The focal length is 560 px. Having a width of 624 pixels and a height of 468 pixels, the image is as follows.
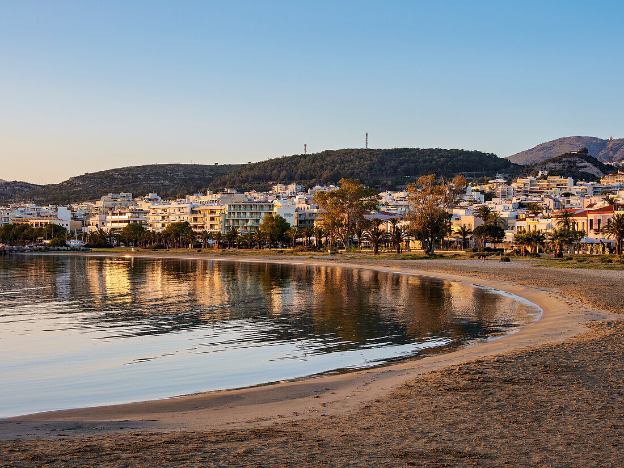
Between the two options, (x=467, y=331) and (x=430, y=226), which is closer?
(x=467, y=331)

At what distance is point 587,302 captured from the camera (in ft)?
83.3

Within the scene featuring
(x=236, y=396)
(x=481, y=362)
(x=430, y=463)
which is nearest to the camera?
(x=430, y=463)

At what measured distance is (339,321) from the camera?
2325cm

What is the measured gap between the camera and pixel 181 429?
8.69m

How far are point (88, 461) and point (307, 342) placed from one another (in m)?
11.7

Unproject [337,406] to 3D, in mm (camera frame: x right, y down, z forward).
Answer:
(450, 3075, 9945)

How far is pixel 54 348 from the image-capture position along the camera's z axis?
18125mm

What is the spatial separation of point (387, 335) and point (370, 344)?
187 centimetres

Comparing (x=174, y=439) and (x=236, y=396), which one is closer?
(x=174, y=439)

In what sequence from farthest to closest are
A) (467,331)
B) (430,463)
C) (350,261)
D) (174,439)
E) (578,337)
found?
1. (350,261)
2. (467,331)
3. (578,337)
4. (174,439)
5. (430,463)

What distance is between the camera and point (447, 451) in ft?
23.4

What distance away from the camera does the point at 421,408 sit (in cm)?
946

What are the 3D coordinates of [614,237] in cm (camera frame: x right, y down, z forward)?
(3903, 44, 7206)

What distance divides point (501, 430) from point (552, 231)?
78.3 m

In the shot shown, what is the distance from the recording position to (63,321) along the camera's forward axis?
24.2 metres

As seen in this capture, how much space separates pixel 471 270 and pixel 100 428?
47363 mm

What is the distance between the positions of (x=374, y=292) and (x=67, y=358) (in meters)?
22.9

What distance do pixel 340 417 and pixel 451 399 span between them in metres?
2.20

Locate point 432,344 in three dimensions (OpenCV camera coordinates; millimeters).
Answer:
(3789, 3477, 17531)

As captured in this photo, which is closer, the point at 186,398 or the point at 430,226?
the point at 186,398

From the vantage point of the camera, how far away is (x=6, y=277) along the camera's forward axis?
176 feet

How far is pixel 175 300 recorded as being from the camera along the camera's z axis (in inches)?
1275
